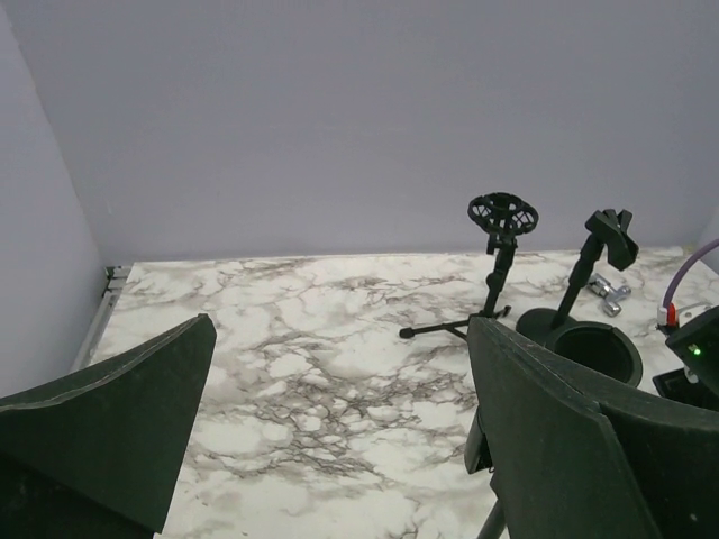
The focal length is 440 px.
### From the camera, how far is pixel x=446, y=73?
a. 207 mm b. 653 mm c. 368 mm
b. 653 mm

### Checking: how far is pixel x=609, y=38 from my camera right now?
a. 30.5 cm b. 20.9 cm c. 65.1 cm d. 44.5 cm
c. 65.1 cm

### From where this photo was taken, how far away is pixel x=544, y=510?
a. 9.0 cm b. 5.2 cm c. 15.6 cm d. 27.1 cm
a. 9.0 cm

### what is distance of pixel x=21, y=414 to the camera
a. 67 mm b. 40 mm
a. 67 mm

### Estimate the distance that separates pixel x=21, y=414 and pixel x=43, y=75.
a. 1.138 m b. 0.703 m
b. 0.703 m

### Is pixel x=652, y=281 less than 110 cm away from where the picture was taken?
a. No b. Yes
b. Yes

